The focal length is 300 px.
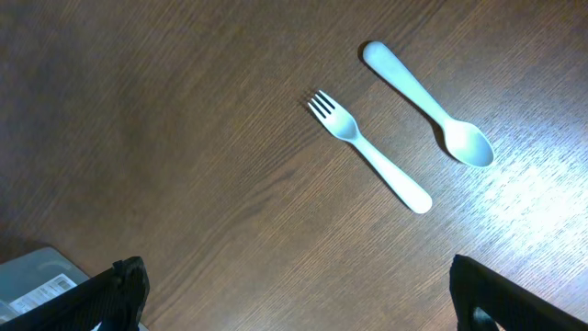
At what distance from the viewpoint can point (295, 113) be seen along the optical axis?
0.980ft

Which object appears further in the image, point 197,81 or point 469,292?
point 197,81

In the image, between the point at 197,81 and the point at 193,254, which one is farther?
the point at 193,254

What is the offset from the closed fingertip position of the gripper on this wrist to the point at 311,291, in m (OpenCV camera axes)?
(0.023, 0.104, 0.233)

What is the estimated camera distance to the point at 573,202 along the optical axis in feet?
0.95

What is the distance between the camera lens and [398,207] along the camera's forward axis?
30.5 centimetres

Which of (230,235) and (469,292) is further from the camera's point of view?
(230,235)

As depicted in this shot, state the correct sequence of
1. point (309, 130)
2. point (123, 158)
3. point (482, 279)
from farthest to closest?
point (123, 158)
point (309, 130)
point (482, 279)

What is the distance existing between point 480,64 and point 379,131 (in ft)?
0.36

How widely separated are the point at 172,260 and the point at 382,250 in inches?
9.15

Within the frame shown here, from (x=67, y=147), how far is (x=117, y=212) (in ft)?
0.29

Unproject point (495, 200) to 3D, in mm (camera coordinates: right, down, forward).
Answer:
(205, 37, 297)

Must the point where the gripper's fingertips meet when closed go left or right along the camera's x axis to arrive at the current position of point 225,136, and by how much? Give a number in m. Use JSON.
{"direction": "left", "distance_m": 0.068}

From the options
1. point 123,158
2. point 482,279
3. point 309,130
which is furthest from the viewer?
point 123,158

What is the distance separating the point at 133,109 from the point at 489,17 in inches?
14.10

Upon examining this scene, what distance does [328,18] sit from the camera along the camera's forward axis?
28.2 cm

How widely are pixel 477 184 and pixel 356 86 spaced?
15.5cm

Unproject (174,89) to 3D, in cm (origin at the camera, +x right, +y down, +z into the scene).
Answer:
(-12.0, -7.7, 30.5)

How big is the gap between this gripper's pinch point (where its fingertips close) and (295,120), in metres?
0.22

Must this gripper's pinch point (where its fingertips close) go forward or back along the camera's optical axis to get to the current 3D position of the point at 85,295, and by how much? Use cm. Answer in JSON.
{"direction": "back", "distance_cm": 2.6}

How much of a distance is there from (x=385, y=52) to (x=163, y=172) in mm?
254

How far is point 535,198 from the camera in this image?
0.962 ft

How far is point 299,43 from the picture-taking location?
11.34 inches

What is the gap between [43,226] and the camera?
1.120 ft

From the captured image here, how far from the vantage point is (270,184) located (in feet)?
1.02

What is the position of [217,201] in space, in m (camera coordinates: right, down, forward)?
(-0.079, 0.040, 0.320)

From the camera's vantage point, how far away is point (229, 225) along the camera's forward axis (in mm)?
323
